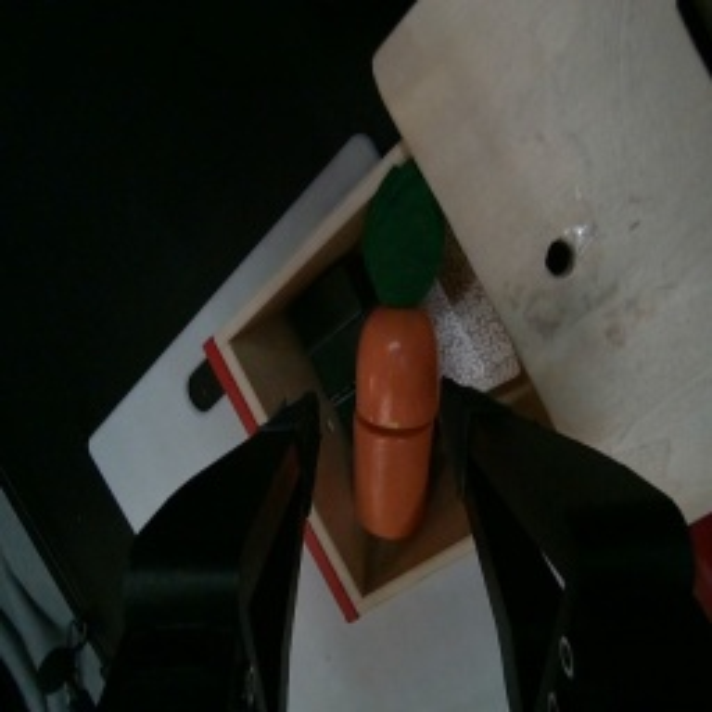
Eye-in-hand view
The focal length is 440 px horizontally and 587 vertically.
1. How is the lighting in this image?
It is dim, with much of the background in deep shadow.
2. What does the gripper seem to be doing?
Picking up or placing a toy
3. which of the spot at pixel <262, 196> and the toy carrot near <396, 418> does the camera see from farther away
spot at pixel <262, 196>
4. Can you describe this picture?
Two black gripper fingers reach toward a toy carrot with a green top, over a wooden box with red edging that sits on a white board, with a pale wooden board on the right.
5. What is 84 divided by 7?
12
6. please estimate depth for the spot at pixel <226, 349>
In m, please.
0.187
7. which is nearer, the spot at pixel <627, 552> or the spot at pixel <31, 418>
spot at pixel <627, 552>
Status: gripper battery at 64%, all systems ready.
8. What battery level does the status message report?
64%
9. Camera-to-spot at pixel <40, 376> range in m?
0.347
